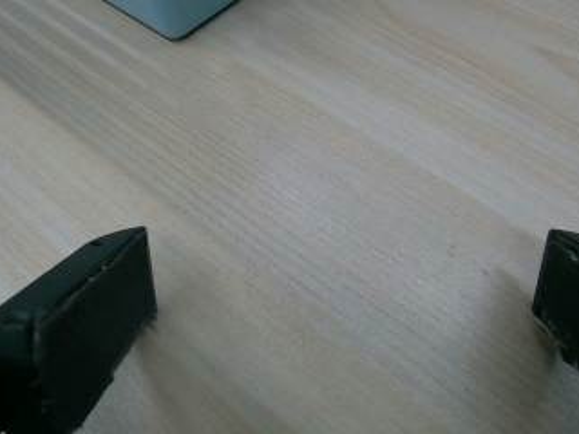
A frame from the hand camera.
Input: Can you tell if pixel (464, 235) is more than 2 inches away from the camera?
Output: Yes.
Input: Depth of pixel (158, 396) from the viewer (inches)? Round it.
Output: 4 inches.
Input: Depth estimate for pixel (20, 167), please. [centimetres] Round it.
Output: 12 centimetres.
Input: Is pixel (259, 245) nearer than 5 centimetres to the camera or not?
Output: No.
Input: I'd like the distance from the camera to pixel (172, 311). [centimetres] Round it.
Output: 10 centimetres.
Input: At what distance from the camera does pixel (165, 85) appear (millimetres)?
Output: 135 millimetres.
